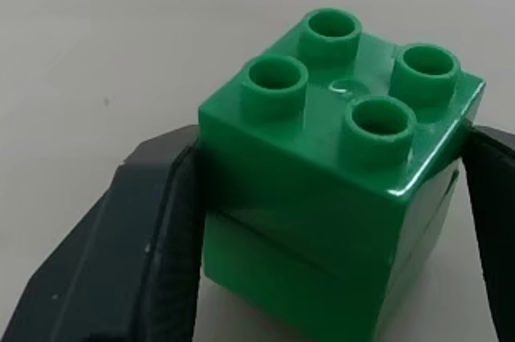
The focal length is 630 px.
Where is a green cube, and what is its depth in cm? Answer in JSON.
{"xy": [339, 171], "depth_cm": 8.0}
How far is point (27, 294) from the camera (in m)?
0.063
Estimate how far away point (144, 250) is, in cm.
6.5
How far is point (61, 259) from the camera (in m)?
0.066
